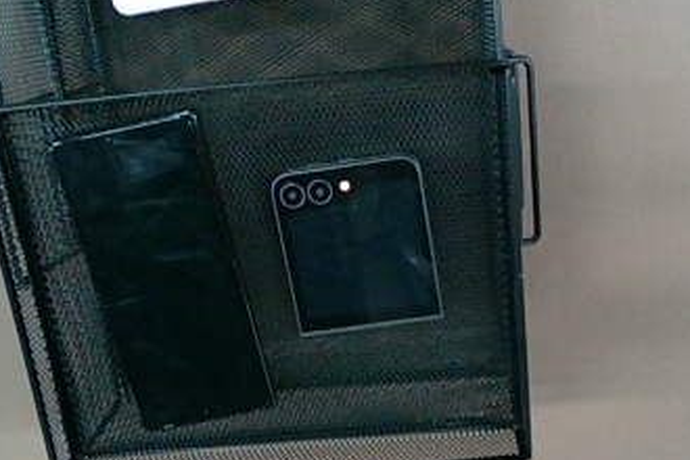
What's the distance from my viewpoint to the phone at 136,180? 38.8cm
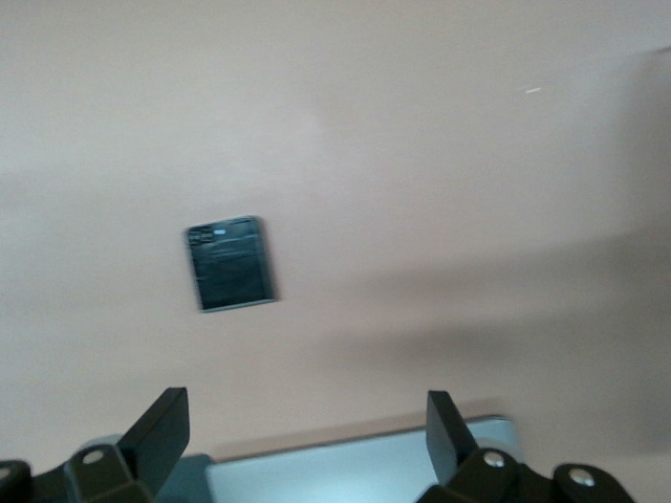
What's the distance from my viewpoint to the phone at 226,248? 39.1cm
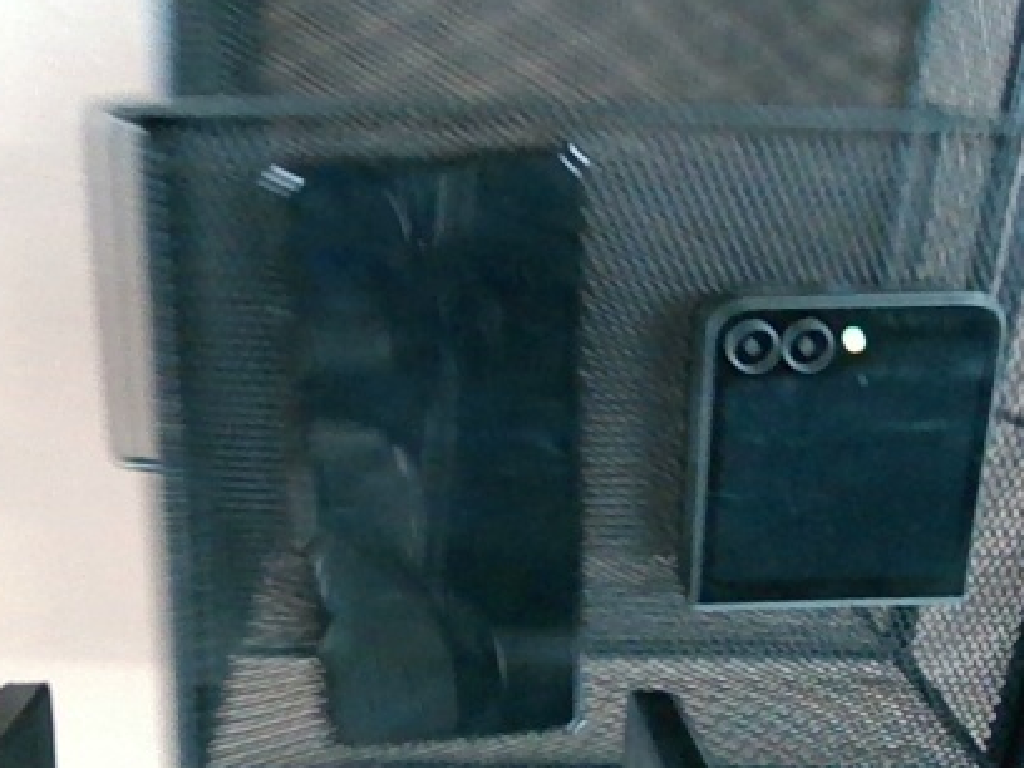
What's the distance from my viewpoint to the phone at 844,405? 23.1cm
